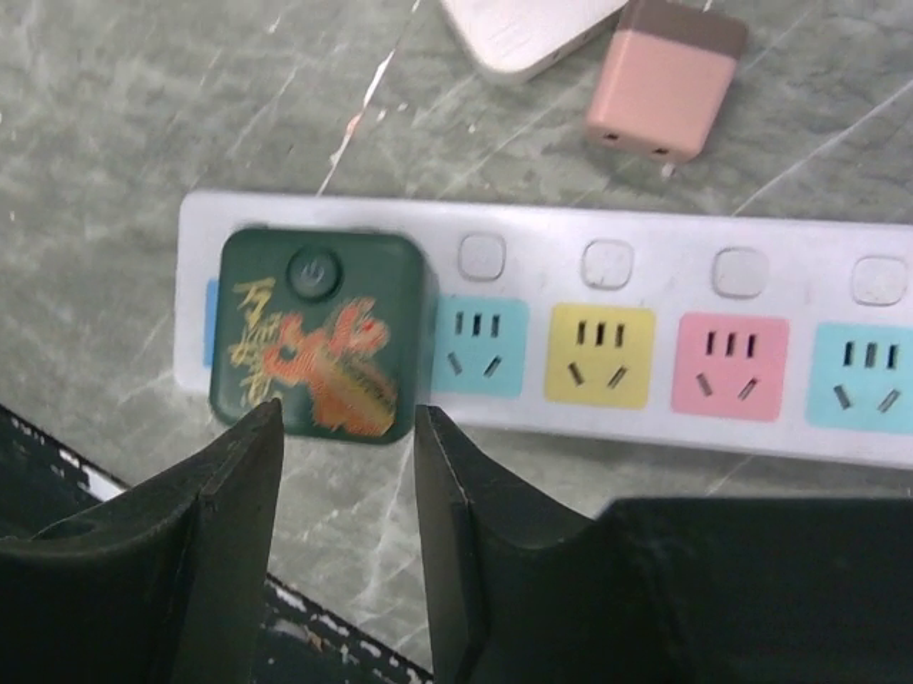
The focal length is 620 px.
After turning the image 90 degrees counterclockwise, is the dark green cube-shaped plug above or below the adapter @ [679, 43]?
Below.
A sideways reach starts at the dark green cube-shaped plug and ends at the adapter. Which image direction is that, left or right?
Right.
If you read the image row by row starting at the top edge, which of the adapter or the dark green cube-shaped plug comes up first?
The adapter.
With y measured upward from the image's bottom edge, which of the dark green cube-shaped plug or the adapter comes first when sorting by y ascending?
The dark green cube-shaped plug.
